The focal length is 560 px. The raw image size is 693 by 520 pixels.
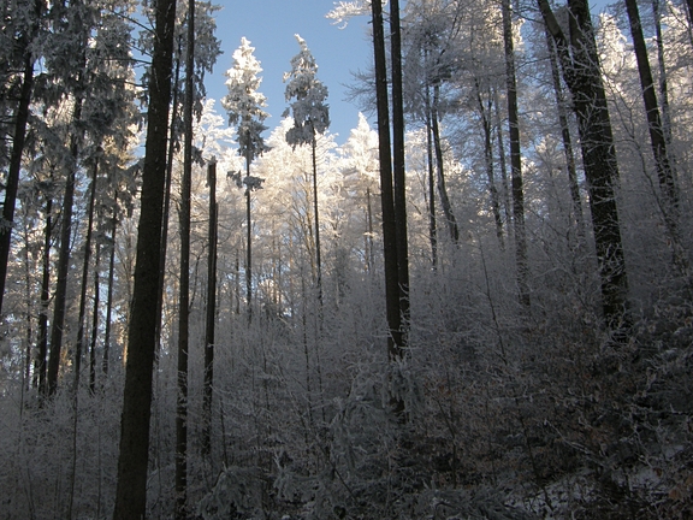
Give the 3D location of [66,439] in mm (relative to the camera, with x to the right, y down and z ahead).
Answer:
(-8463, 5426, 16842)

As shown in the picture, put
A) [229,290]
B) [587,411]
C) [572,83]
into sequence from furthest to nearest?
[229,290], [572,83], [587,411]

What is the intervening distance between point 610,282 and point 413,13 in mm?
13944

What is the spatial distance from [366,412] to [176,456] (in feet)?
32.9

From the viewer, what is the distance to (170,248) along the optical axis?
95.9 feet

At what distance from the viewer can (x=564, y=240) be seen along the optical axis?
7.72 meters

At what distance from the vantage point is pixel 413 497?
4904 mm

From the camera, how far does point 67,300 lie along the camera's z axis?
23.7 metres

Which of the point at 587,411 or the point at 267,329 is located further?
the point at 267,329

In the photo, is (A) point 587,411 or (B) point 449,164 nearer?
(A) point 587,411

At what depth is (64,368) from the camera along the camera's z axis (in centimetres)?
2640

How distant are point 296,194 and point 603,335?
25035mm

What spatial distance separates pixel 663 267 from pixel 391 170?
4806 mm

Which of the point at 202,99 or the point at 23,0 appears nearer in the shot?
the point at 23,0

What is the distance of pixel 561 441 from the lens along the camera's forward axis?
6.18 m

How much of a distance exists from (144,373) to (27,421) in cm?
1162

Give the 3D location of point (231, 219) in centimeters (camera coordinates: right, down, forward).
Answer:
(-632, -222, 3045)

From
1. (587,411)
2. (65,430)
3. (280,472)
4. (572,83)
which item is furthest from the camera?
(65,430)

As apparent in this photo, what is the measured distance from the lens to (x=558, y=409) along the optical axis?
668 centimetres

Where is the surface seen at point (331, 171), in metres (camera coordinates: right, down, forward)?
(-0.92, -5.26, 33.16)

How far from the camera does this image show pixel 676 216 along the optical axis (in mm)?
7537

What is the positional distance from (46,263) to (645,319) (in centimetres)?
1827

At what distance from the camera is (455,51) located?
1747cm
